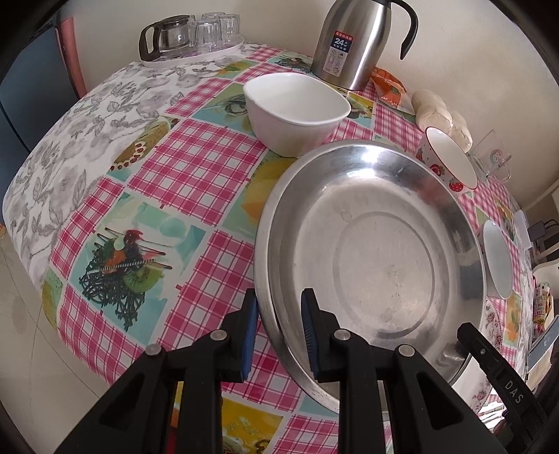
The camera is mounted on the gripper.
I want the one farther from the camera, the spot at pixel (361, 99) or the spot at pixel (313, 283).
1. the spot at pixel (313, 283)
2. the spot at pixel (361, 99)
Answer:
2.
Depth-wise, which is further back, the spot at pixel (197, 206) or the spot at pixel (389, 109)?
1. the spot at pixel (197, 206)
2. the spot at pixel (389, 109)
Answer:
2.
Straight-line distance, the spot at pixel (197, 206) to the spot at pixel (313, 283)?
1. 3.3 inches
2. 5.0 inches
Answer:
2.
